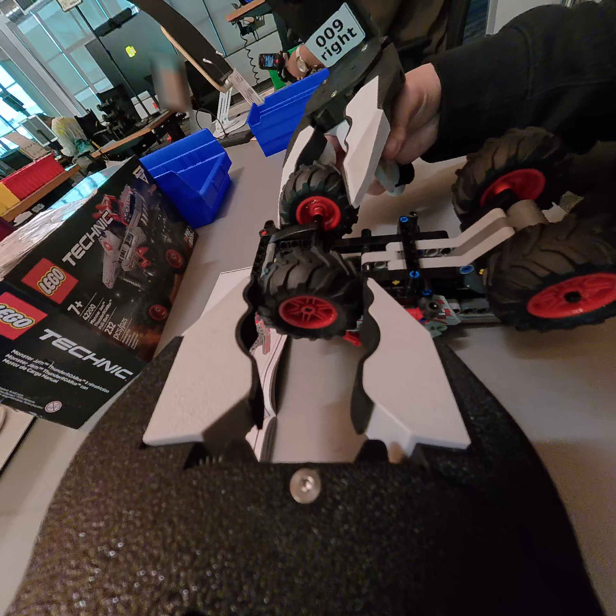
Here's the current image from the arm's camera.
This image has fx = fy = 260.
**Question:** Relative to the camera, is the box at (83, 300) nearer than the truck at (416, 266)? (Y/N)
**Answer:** N

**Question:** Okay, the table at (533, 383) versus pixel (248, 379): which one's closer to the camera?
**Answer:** pixel (248, 379)

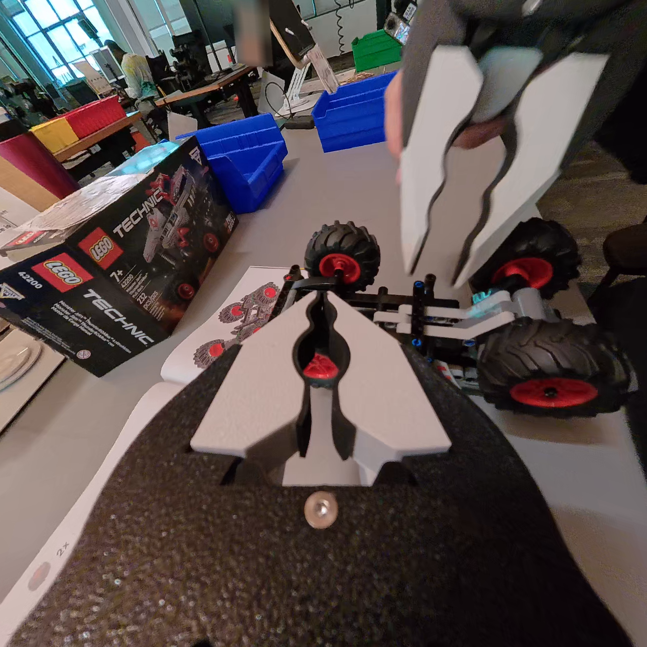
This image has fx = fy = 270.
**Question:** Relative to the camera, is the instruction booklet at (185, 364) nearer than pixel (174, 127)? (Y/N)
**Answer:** Y

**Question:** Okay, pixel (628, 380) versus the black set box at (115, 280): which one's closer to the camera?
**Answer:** pixel (628, 380)

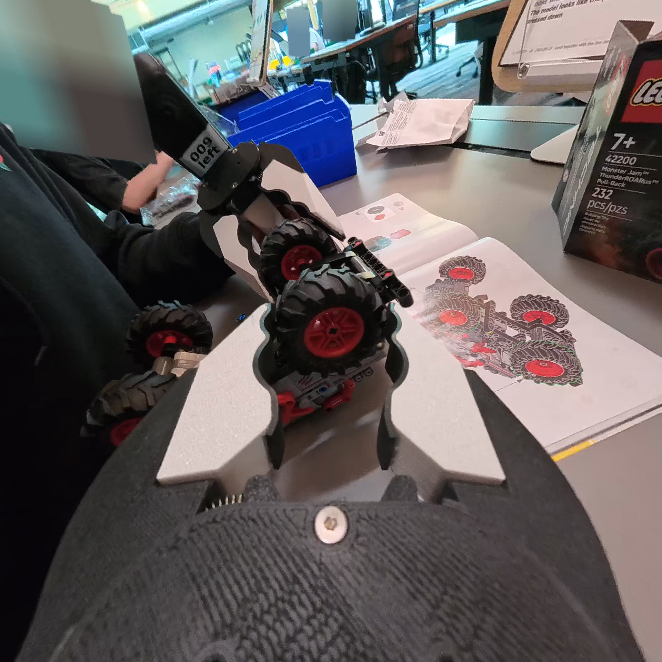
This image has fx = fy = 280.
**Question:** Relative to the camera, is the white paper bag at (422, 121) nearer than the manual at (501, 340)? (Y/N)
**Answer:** N

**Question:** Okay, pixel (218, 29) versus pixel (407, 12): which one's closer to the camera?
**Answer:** pixel (407, 12)

